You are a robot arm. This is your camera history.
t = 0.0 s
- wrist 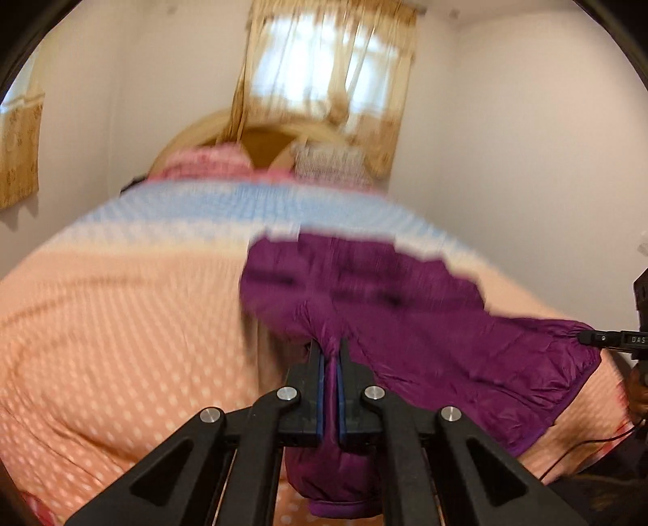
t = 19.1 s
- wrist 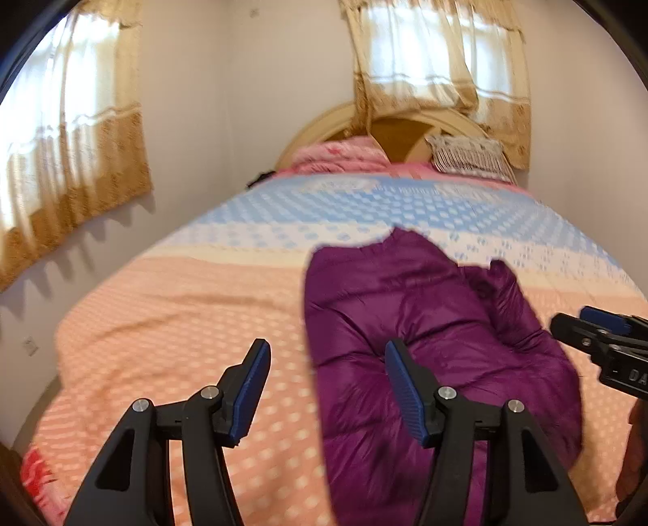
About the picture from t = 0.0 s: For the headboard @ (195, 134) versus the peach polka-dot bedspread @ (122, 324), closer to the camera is the peach polka-dot bedspread.
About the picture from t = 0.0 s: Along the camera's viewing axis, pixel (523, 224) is 1.22 m out.
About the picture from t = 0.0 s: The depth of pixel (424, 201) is 2.20 m.
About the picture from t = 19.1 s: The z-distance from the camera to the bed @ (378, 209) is 0.72 m.
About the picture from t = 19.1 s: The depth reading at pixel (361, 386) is 0.17 m.
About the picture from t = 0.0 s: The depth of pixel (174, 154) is 1.23 m.
